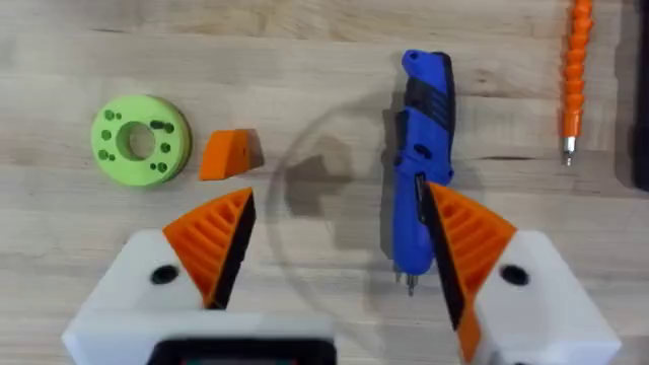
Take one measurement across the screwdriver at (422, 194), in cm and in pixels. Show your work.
Real size ~ 20.0 cm
Endpoints: (420, 274), (427, 53)
Apparent size = sqrt((427 - 420)**2 + (274 - 53)**2) = 221 px
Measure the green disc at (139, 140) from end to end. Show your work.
Real size ~ 9.1 cm
Endpoints: (91, 140), (190, 140)
Apparent size = 190 - 91 = 99 px
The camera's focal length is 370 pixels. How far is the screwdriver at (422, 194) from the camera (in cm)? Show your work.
Depth = focal length * real size / apparent size = 370 * 20.0 / 221 = 33.5 cm
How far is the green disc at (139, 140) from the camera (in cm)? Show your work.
Depth = focal length * real size / apparent size = 370 * 9.1 / 99 = 34.0 cm
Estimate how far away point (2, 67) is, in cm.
36.7
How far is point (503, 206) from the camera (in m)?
0.374
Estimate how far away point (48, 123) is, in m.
0.372
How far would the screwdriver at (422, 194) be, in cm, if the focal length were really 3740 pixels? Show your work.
Depth = focal length * real size / apparent size = 3740 * 20.0 / 221 = 338.5 cm
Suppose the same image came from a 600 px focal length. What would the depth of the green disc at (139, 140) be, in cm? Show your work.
Depth = focal length * real size / apparent size = 600 * 9.1 / 99 = 55.2 cm
